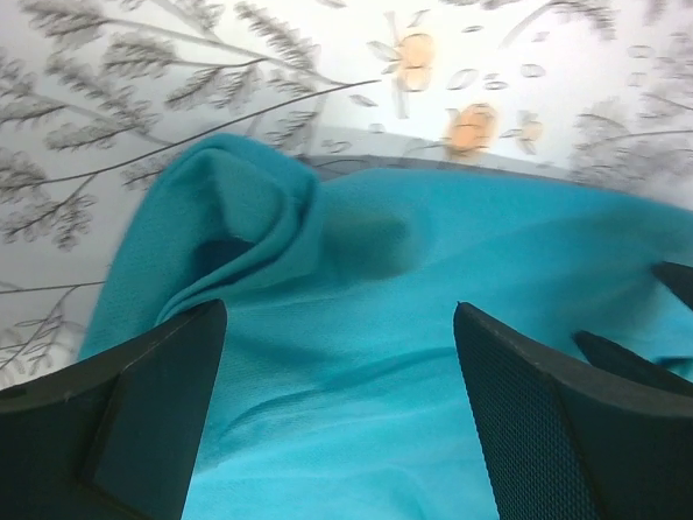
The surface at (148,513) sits 9 centimeters from the camera.
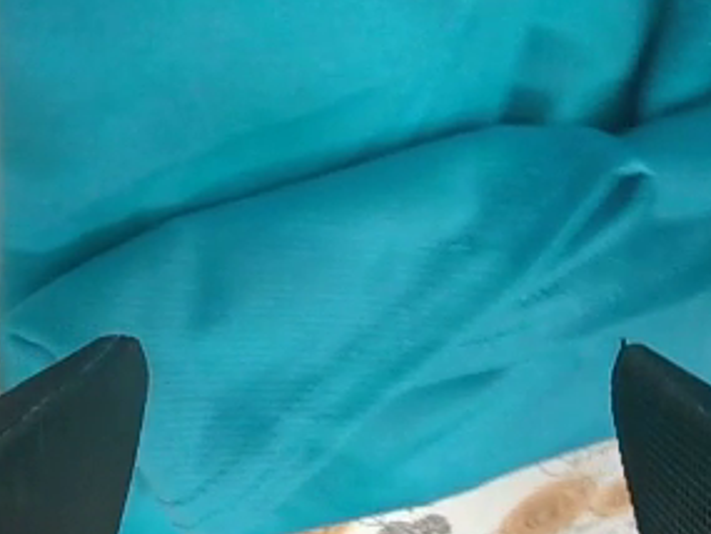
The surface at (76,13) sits 16 centimeters from the camera.
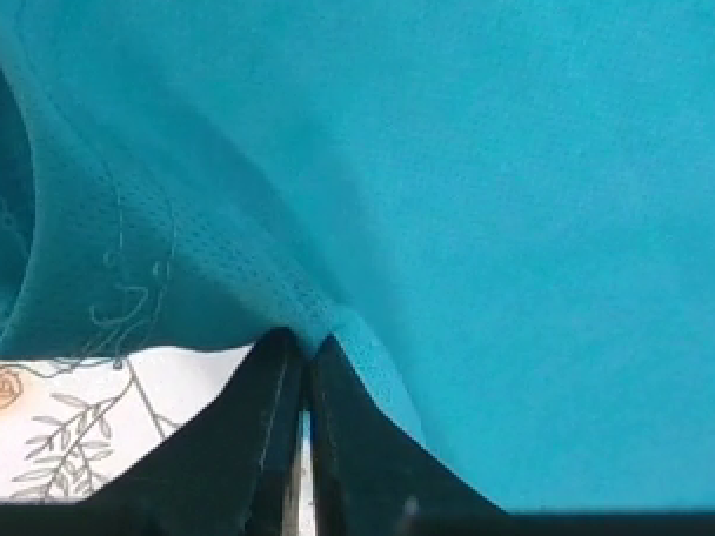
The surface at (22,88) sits 13 centimeters from the camera.
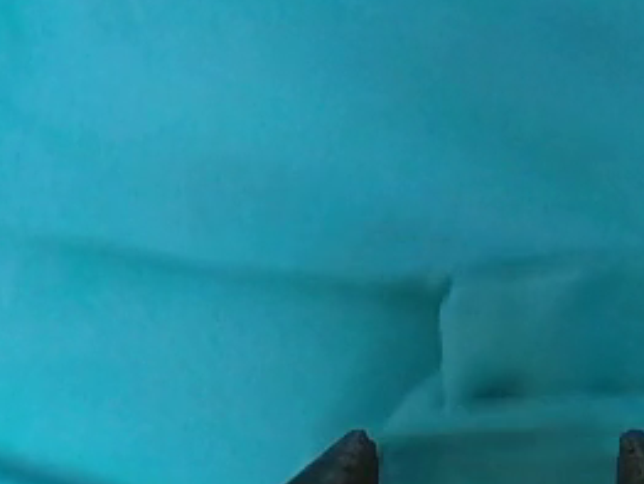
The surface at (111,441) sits 20 centimeters from the camera.
